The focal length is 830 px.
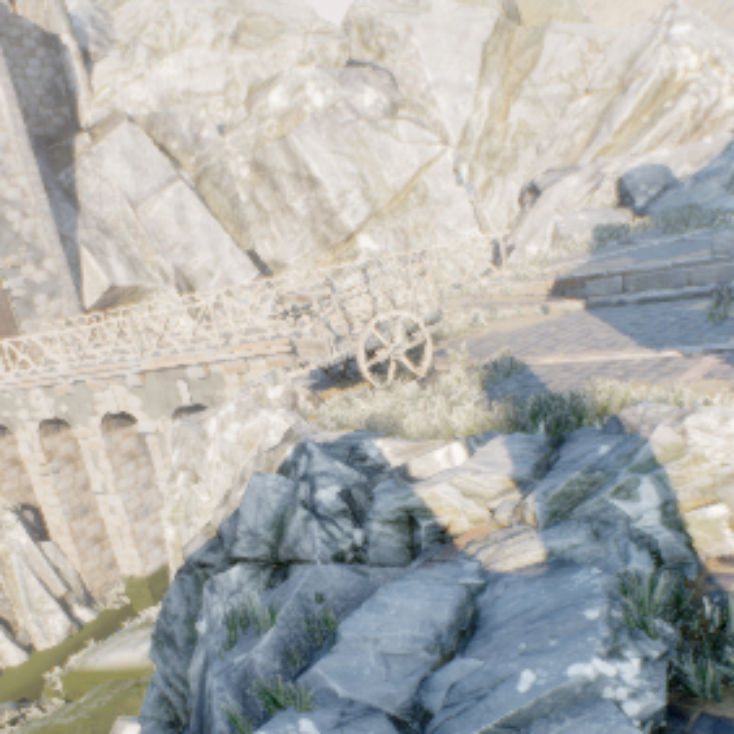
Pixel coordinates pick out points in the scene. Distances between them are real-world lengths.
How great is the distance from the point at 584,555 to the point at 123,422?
22.5 meters

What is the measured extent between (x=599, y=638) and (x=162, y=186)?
36.0m

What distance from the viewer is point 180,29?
4077cm

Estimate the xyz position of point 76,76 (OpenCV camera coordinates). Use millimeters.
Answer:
(-12648, -12108, 38047)

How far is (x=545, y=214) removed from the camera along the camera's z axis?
35287 millimetres

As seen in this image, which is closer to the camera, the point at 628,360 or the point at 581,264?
the point at 628,360

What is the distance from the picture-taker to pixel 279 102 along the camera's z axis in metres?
39.9

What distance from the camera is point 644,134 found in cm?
3500

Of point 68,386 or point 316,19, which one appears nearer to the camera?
point 68,386

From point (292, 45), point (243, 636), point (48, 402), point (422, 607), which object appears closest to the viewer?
point (422, 607)

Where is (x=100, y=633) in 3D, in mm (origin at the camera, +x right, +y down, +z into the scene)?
(-8716, 8680, 25464)

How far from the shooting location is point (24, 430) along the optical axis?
26787 mm

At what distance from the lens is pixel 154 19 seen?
41.4m

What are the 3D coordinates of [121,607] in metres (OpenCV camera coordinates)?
(-8.49, 8.28, 27.09)

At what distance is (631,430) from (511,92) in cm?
3572

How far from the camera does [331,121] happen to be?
1539 inches

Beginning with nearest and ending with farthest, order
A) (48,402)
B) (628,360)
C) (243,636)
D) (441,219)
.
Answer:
1. (243,636)
2. (628,360)
3. (48,402)
4. (441,219)

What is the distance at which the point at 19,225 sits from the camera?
103 feet

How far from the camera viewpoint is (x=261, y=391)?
38.0 ft

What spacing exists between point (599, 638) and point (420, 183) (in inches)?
1393

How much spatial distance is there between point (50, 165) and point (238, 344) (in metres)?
19.6

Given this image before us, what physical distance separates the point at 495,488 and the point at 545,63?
121 feet
